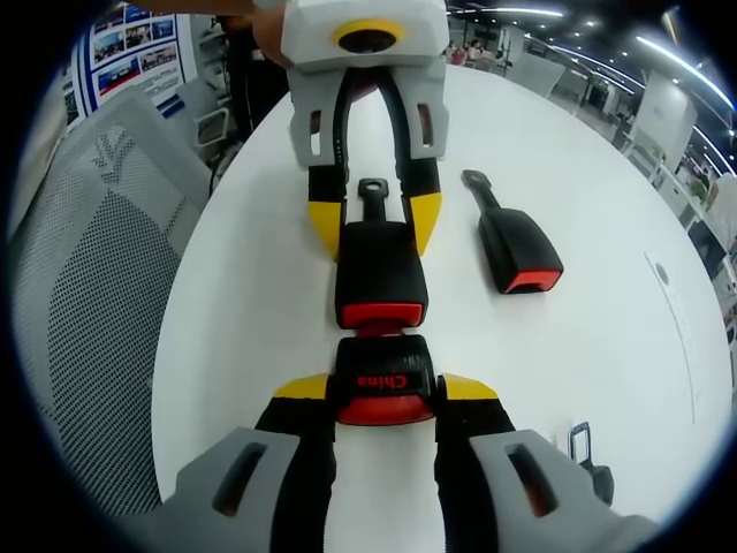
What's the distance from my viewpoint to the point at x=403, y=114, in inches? Maybe 4.6 in.
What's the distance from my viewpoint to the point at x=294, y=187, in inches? Maybe 9.3 in.
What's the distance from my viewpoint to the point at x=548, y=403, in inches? Maybe 4.6 in.
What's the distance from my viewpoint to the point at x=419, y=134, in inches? Maybe 4.8 in.
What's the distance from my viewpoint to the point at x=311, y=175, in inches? Maybe 5.2 in.
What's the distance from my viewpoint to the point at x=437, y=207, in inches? Maybe 6.0 in.
